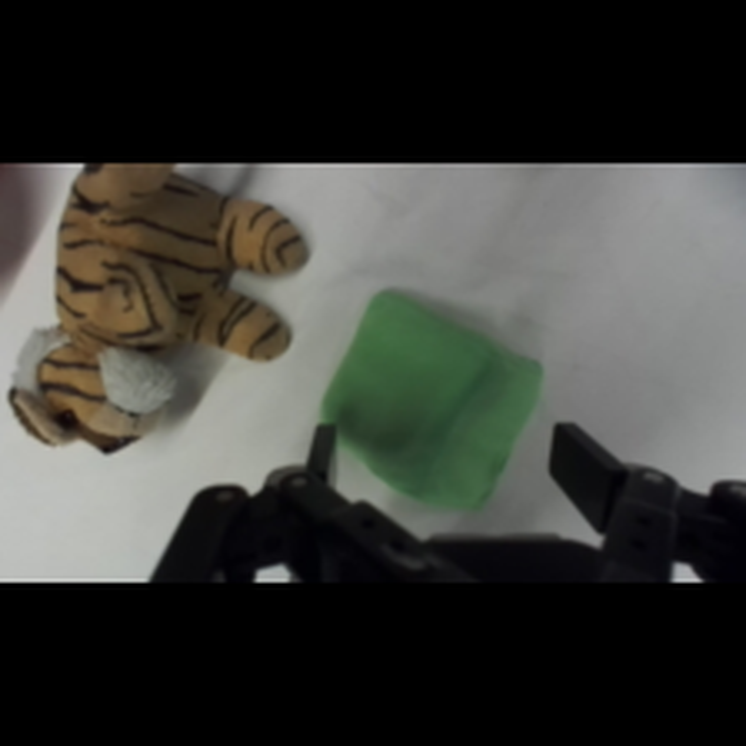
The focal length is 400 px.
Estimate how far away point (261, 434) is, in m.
0.21
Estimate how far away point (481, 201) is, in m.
0.20
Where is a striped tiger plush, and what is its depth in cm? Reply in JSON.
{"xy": [114, 304], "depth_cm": 13.2}
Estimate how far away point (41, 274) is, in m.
0.20
